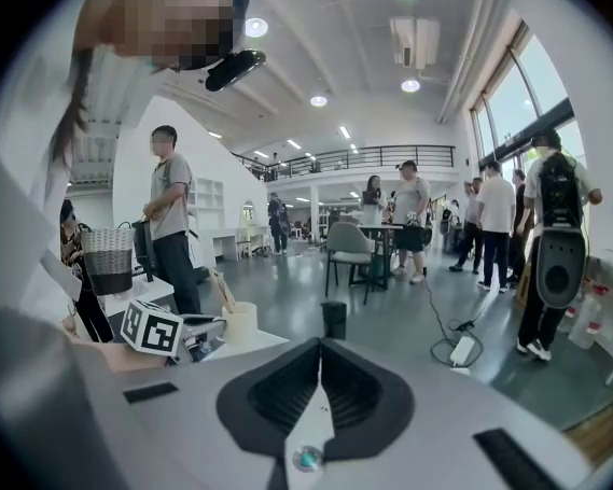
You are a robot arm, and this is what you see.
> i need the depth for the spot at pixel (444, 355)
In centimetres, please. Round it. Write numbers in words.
Sixty-eight centimetres
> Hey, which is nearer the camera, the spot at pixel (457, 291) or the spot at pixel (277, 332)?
The spot at pixel (277, 332)
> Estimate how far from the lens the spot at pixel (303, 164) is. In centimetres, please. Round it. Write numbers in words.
Six hundred eighty-three centimetres
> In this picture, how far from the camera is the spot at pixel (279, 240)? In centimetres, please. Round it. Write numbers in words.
Four hundred twenty centimetres
